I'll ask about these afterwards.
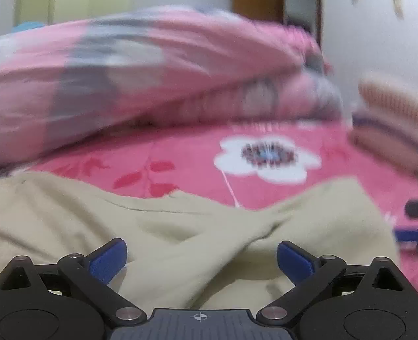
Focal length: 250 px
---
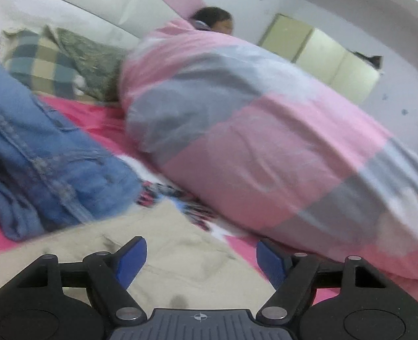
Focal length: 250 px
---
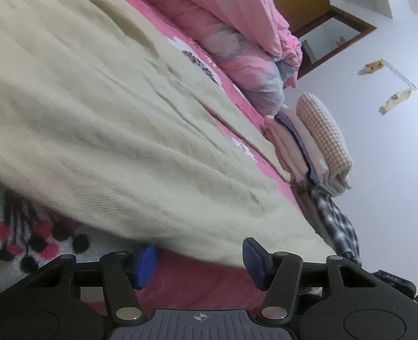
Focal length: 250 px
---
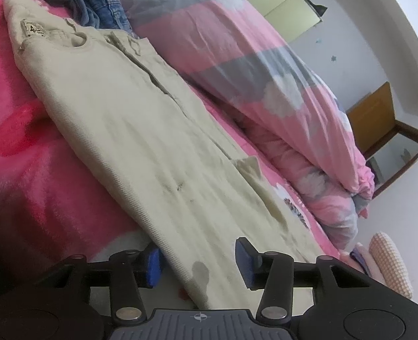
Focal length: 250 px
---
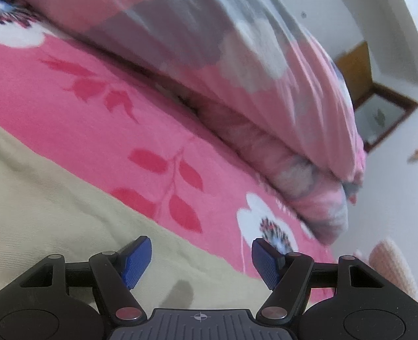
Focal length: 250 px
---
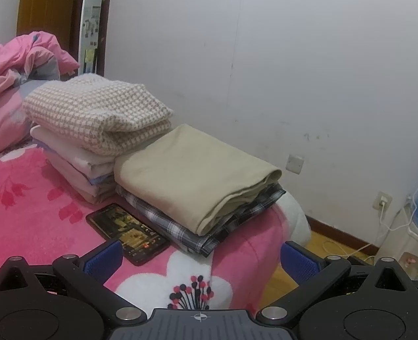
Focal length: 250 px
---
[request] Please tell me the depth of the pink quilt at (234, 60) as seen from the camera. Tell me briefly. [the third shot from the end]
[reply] About 23 in from the camera.
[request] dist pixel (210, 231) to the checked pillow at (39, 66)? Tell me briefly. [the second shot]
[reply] It comes to 19 in.
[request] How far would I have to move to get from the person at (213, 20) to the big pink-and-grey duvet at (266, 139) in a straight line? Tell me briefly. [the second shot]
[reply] Around 35 in.
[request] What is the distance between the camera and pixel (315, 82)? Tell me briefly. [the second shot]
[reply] The camera is 16 in from pixel (315, 82).
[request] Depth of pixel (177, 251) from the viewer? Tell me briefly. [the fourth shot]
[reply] Roughly 5 in from the viewpoint.
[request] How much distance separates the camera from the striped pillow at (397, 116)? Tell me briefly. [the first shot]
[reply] Estimated at 19 in.
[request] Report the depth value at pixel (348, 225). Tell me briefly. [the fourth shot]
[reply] Close to 38 in.
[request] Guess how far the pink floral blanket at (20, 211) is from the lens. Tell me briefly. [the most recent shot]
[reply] The camera is 15 in from the pink floral blanket at (20, 211).
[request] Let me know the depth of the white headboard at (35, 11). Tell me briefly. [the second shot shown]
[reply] Around 17 in.
